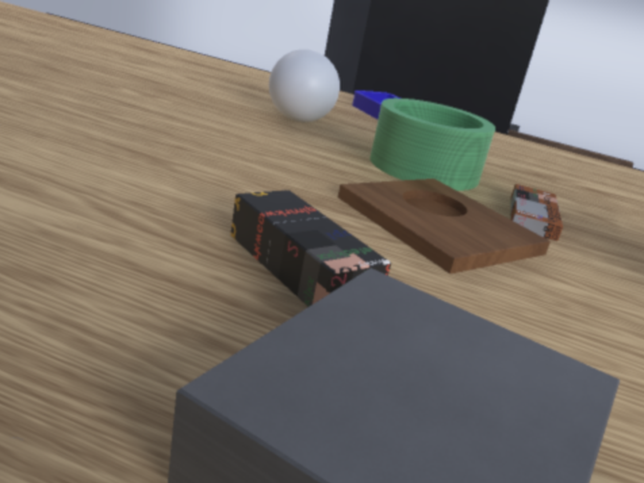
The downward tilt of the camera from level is 25 deg.
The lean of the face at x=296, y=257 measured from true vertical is 0 deg.
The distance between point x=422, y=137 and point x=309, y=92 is 5.3 inches.
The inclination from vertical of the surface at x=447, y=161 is 0 deg.
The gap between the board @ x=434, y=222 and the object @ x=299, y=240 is 2.5 inches.
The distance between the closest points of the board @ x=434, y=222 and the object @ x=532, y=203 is 0.4 inches.
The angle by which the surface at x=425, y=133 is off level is 90 deg.
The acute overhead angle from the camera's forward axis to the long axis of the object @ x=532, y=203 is 12 deg.
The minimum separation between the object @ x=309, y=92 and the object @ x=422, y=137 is 2.4 inches.
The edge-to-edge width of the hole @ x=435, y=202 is 1.8 inches.
